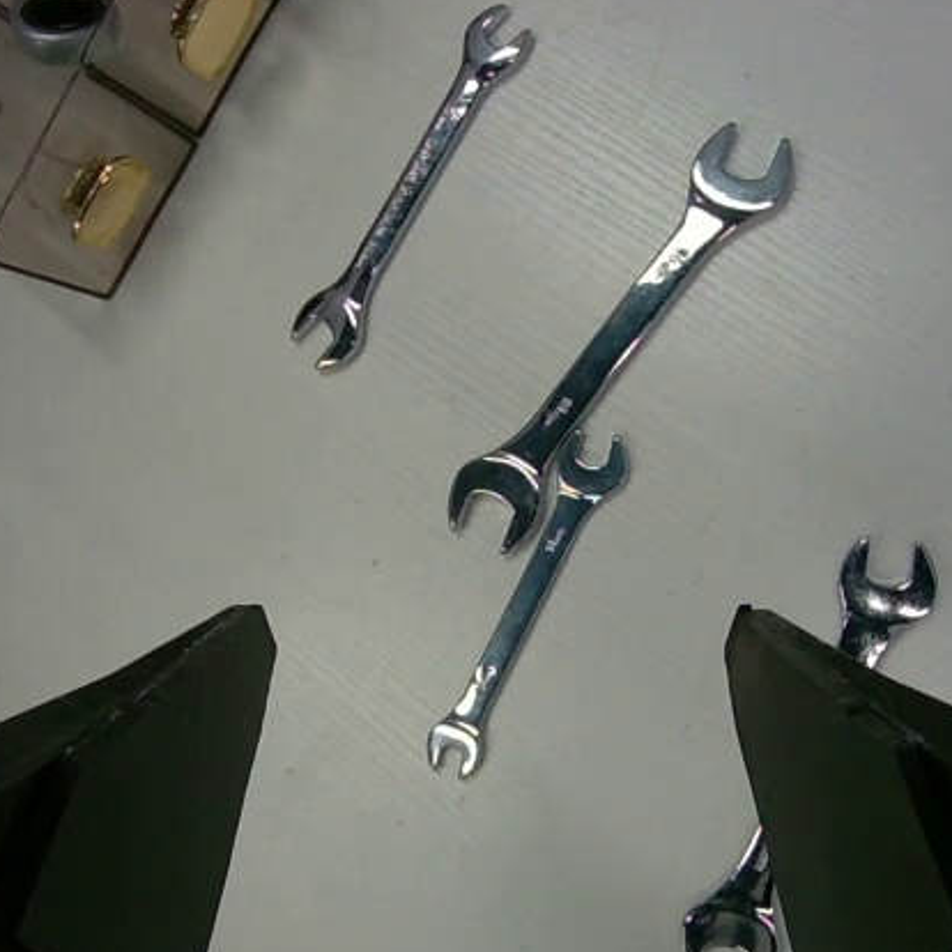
If this image were mirrored top-to-bottom, would the open-end wrench @ (x=341, y=306) then be to the left or right of the medium wrench @ (x=734, y=918)?
Answer:
left
Counting objects from the left edge of the photo, would the medium wrench @ (x=734, y=918) be counted before the open-end wrench @ (x=341, y=306)?
Answer:
no
Treating the picture as a map oriented with north at the top, which is further south: the medium wrench @ (x=734, y=918) or the small wrench @ (x=585, y=486)?
Answer:
the medium wrench
